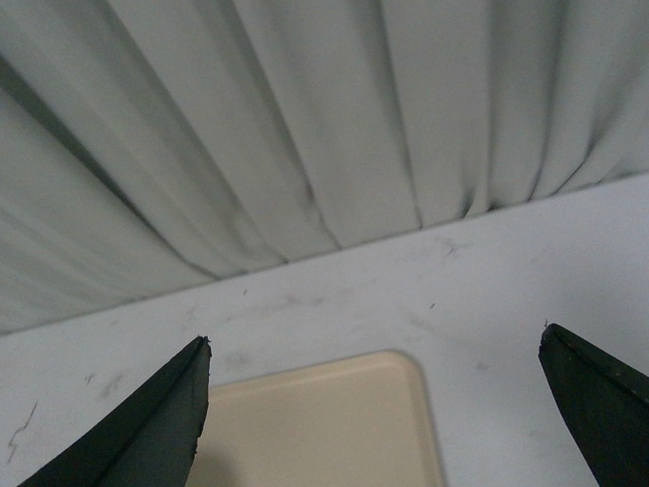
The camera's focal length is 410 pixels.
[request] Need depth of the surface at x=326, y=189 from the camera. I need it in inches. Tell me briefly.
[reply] Somewhere near 15.8 inches.
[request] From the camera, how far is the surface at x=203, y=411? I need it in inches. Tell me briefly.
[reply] The depth is 3.7 inches.
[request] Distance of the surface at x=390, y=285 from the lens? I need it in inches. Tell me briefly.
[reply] The depth is 17.6 inches.
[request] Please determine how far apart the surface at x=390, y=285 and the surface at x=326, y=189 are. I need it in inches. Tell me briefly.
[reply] roughly 5.2 inches
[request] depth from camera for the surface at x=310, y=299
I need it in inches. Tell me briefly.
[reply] Around 18.7 inches.
